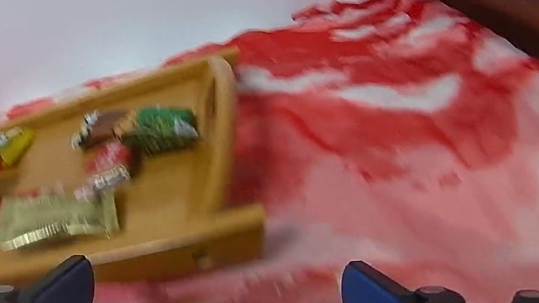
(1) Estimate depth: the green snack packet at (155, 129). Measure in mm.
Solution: 286 millimetres
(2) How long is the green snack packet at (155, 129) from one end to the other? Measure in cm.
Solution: 5.2 centimetres
